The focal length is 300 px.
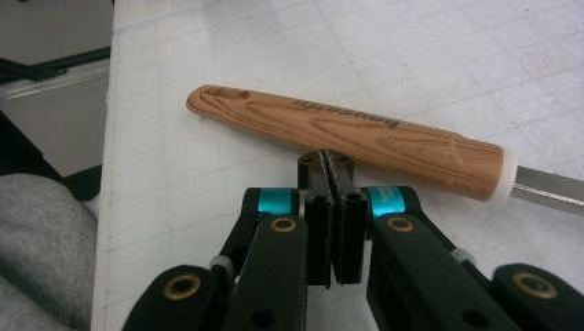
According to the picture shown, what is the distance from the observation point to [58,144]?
88.5cm

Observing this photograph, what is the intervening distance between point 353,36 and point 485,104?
0.236ft

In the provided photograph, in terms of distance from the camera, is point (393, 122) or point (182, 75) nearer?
point (393, 122)

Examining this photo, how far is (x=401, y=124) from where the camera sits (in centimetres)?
10.1

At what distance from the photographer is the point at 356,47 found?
0.500 ft

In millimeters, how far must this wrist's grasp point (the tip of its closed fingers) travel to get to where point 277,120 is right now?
28

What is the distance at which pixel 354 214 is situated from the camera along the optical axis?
0.233ft

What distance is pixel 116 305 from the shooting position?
0.324 feet

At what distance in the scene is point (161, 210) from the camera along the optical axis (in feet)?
0.378

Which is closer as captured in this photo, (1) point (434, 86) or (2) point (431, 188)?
(2) point (431, 188)

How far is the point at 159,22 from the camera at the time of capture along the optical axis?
18.2cm

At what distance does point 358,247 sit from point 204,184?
70 millimetres

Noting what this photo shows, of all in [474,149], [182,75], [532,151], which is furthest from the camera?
[182,75]

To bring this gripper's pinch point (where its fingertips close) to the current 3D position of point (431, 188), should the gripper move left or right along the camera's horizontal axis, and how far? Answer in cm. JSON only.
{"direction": "right", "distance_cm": 3.7}

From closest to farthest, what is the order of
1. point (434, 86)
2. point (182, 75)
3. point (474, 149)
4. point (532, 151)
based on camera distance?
point (474, 149) < point (532, 151) < point (434, 86) < point (182, 75)

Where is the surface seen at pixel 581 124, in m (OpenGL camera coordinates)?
(0.113, 0.016, -0.116)

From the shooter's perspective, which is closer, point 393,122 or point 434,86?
point 393,122

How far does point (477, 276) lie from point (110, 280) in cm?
11.0

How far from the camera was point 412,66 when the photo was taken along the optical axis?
14.1cm

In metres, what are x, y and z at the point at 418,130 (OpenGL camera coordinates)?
(0.042, 0.011, -0.099)

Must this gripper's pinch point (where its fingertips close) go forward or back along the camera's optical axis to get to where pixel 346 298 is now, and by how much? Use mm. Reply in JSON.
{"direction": "back", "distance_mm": 20}

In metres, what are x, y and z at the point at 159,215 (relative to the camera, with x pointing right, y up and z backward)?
(-0.051, -0.019, -0.114)

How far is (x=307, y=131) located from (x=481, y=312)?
72 mm

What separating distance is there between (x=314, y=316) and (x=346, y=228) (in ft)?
0.124

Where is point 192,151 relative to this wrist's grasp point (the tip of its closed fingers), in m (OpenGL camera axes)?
(-0.052, 0.013, -0.016)

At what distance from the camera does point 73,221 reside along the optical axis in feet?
0.579

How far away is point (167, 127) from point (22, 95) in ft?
4.087
